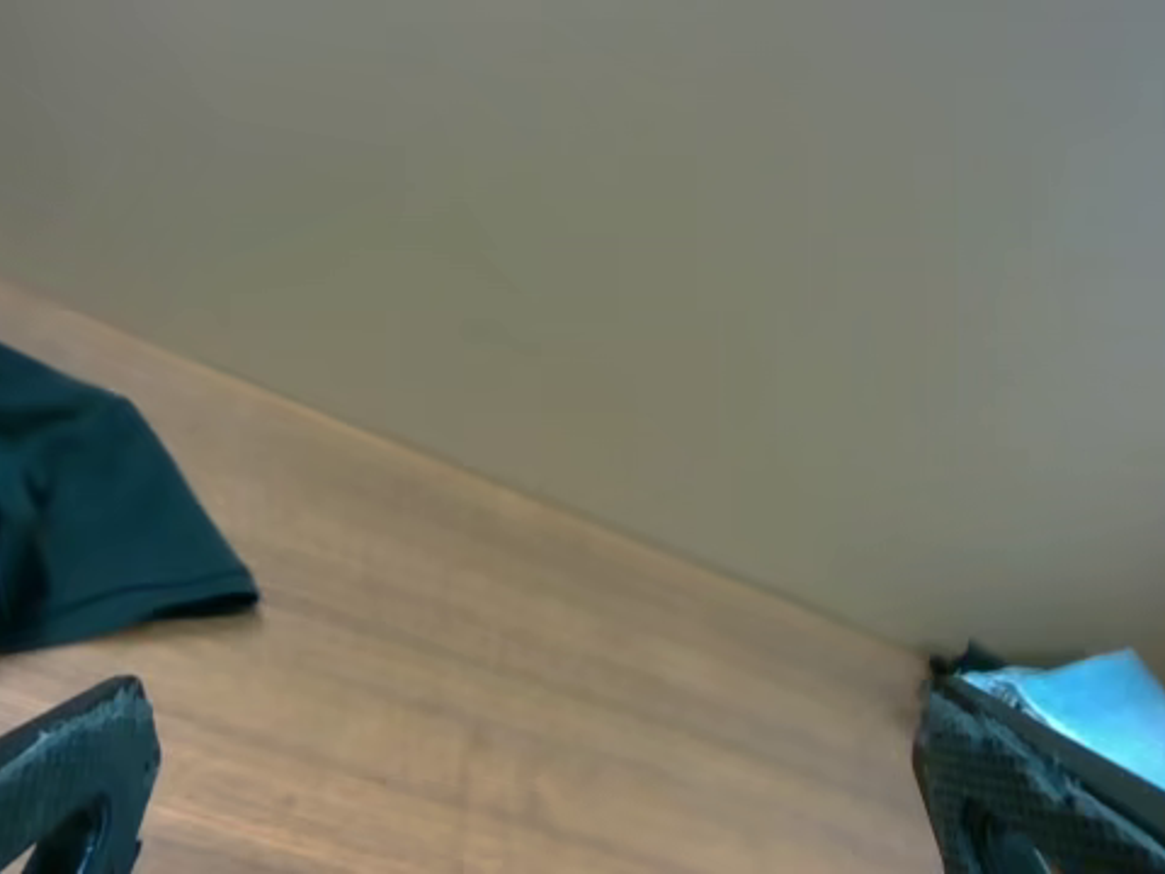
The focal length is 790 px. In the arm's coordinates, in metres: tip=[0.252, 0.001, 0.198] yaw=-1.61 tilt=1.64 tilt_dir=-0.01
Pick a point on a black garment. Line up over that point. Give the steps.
Black garment: pixel (91, 549)
Spot straight below the gripper: below the picture
Gap right in the picture ≈ -0.139 m
Gap up in the picture ≈ 0.257 m
Picture right, in the arm's axes = (cos(yaw), sin(yaw)) = (cos(-1.61), sin(-1.61)) = (-0.039, -0.999)
Picture up, in the arm's axes = (-sin(yaw), cos(yaw)) = (0.999, -0.039)
Move = gap right × picture right + gap up × picture up = -0.139 × (-0.039, -0.999) + 0.257 × (0.999, -0.039) = (0.262, 0.129) m
Goal = tip + move = (0.252, 0.001) + (0.262, 0.129) = (0.514, 0.130) m
Distance to move = √(0.262² + 0.129²) = 0.292 m
Lined up already (within 0.02 m)? 0.292 ≥ 0.02, so no
